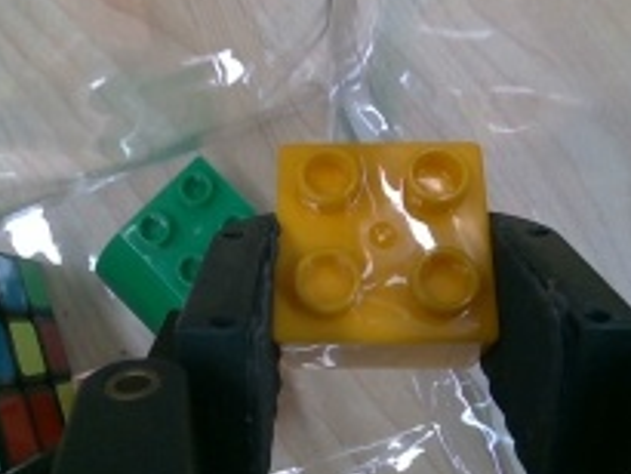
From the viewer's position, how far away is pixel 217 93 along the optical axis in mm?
216

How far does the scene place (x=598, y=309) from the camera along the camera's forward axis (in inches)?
2.91

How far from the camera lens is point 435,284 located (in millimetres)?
92

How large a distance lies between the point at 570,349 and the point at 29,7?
0.210 meters

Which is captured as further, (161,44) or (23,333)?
(161,44)

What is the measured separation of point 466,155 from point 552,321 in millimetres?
33

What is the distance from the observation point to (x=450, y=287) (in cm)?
9.2

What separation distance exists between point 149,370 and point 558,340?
0.045 meters

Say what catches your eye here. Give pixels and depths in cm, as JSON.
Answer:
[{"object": "yellow brick", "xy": [383, 241], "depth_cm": 9.6}]

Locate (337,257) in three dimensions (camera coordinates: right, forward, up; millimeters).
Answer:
(3, 91, -3)

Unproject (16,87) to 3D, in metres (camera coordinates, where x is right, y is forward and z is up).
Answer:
(-0.096, 0.215, 0.048)

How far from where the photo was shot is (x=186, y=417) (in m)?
0.065

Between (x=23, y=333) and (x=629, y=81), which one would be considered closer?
(x=23, y=333)

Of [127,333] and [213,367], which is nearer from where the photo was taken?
[213,367]

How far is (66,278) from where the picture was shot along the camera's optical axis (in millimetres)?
207

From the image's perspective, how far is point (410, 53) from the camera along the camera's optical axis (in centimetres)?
22.0

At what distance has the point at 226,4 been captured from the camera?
0.723 ft

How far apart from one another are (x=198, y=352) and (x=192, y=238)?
0.119 meters
